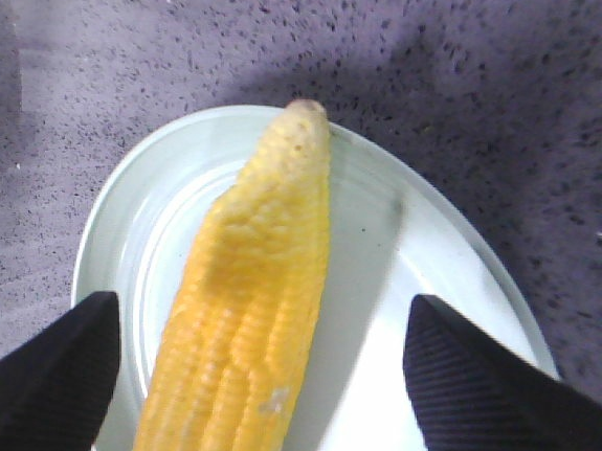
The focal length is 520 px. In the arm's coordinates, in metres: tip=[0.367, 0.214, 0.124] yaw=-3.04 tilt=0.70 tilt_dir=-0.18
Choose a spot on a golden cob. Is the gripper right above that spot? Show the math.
Golden cob: pixel (232, 354)
Going straight down, the gripper lands at: (302, 309)
Error right in the image ≈ -0.017 m
Error up in the image ≈ -0.015 m
Image right, in the arm's axes = (cos(yaw), sin(yaw)) = (cos(-3.04), sin(-3.04)) = (-0.995, -0.101)
Image up, in the arm's axes = (-sin(yaw), cos(yaw)) = (0.101, -0.995)
Move = error right * image right + error up * image up = -0.017 * (-0.995, -0.101) + (-0.015) * (0.101, -0.995) = (0.015, 0.017) m
Goal = tip + move = (0.367, 0.214) + (0.015, 0.017) = (0.382, 0.231) m
Distance to move = sqrt(0.015^2 + 0.017^2) = 0.023 m
Lined up (within 0.02 m)? 0.023 >= 0.02, so no
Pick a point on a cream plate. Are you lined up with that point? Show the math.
Cream plate: pixel (403, 243)
Going straight down, the gripper lands at: (302, 309)
Error right in the image ≈ 0.011 m
Error up in the image ≈ 0.012 m
Image right, in the arm's axes = (cos(yaw), sin(yaw)) = (cos(-3.04), sin(-3.04)) = (-0.995, -0.101)
Image up, in the arm's axes = (-sin(yaw), cos(yaw)) = (0.101, -0.995)
Move = error right * image right + error up * image up = 0.011 * (-0.995, -0.101) + 0.012 * (0.101, -0.995) = (-0.010, -0.013) m
Goal = tip + move = (0.367, 0.214) + (-0.010, -0.013) = (0.357, 0.201) m
Distance to move = sqrt((-0.010)^2 + (-0.013)^2) = 0.016 m
Lined up (within 0.02 m)? 0.016 < 0.02, so yes
